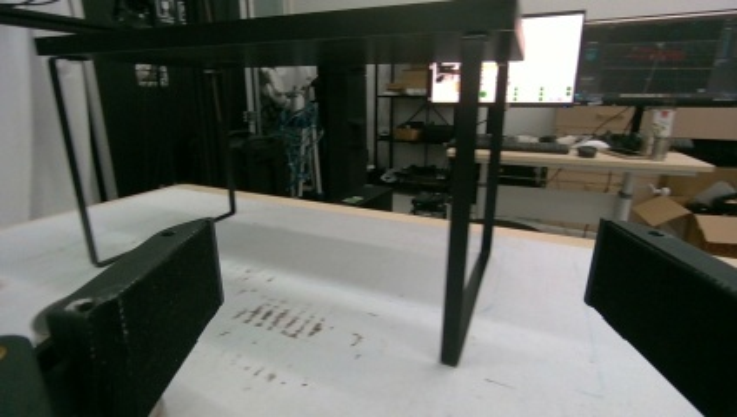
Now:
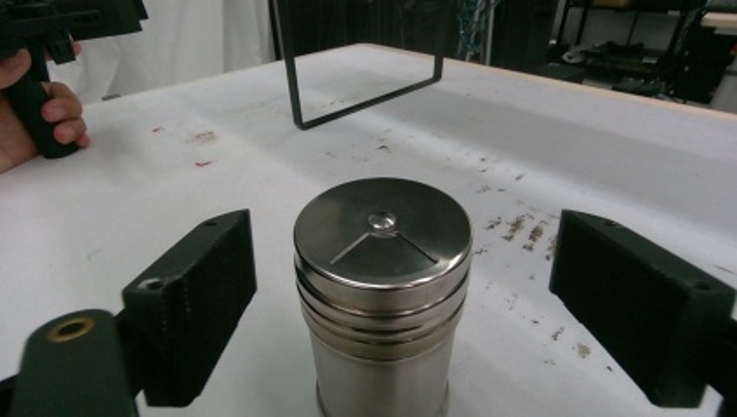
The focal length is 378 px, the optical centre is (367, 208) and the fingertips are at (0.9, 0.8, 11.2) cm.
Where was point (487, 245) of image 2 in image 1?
[230, 328]
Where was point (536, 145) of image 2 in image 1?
[291, 255]
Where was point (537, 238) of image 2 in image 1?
[267, 318]
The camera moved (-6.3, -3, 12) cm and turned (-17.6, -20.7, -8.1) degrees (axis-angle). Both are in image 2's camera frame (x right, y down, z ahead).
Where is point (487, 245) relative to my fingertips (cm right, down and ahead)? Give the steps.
In image 1: (230, 328)
Lens distortion: small
With the camera's turn undone = (230, 328) rotated by (17.6, 20.7, 8.1) degrees = (369, 195)
Parallax in x = 369 - 487 = -118 px
Pixels from centre = 369 - 367 = 2 px
Depth = (focal length * move right - pixels from centre * move ahead) / parallax = (378 * (-6.3) - 2 * 12) / (-118) = (-2381.4 - 24) / (-118) = -2405.4 / (-118) = 20.4 cm
Right of the camera = (x - centre x) * depth / focal length = (487 - 367) * 20.4 / 378 = 6.5 cm
Down from the camera = (y - centre y) * depth / focal length = (245 - 208) * 20.4 / 378 = 2.0 cm
Offset = (right, down, depth) - fingertips = (6.5, 2.0, 20.4) - (0.9, 0.8, 11.2) = (5.6, 1.2, 9.2) cm
Would closing now pinch that exact spot? no
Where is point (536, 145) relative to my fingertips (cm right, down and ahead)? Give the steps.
In image 1: (291, 255)
Lens distortion: small
With the camera's turn undone = (291, 255) rotated by (17.6, 20.7, 8.1) degrees = (432, 136)
Parallax in x = 432 - 536 = -104 px
Pixels from centre = 432 - 367 = 65 px
Depth = (focal length * move right - pixels from centre * move ahead) / parallax = (378 * (-6.3) - 65 * 12) / (-104) = (-2381.4 - 780) / (-104) = -3161.4 / (-104) = 30.4 cm
Right of the camera = (x - centre x) * depth / focal length = (536 - 367) * 30.4 / 378 = 13.6 cm
Down from the camera = (y - centre y) * depth / focal length = (145 - 208) * 30.4 / 378 = -5.1 cm
Offset = (right, down, depth) - fingertips = (13.6, -5.1, 30.4) - (0.9, 0.8, 11.2) = (12.7, -5.9, 19.2) cm
Would closing now pinch that exact spot? no
